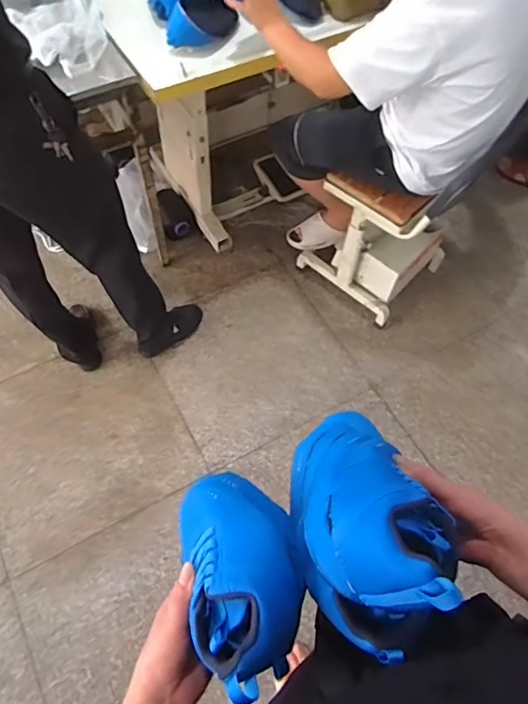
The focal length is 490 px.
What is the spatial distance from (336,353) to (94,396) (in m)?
0.821

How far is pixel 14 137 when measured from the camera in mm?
898

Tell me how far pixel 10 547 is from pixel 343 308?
128.1 centimetres

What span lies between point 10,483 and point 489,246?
1.900 meters

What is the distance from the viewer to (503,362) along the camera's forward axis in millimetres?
1708

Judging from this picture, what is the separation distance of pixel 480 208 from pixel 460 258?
26.3cm

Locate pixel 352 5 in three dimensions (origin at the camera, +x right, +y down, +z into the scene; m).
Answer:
(0.254, -0.992, 1.402)

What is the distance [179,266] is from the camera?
184.8cm

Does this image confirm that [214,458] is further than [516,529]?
Yes

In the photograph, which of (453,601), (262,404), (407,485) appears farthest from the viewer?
(262,404)

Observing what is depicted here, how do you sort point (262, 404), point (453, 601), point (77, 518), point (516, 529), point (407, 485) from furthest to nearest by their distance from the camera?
point (262, 404), point (77, 518), point (516, 529), point (407, 485), point (453, 601)

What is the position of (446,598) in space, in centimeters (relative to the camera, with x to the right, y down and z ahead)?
(11.3, 15.3, 30.4)

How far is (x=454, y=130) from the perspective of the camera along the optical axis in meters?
1.180

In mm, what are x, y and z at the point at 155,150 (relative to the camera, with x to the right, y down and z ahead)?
(-430, -794, 1934)

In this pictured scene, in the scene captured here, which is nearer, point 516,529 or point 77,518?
point 516,529

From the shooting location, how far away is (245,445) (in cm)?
151.1

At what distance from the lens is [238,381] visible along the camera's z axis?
164.6cm

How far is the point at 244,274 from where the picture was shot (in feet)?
6.173

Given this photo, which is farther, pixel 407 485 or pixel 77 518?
pixel 77 518

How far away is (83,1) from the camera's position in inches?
48.48

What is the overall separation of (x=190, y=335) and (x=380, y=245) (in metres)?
0.708

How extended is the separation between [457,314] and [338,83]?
1.002 m

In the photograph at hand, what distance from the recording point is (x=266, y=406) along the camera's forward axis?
1579 millimetres
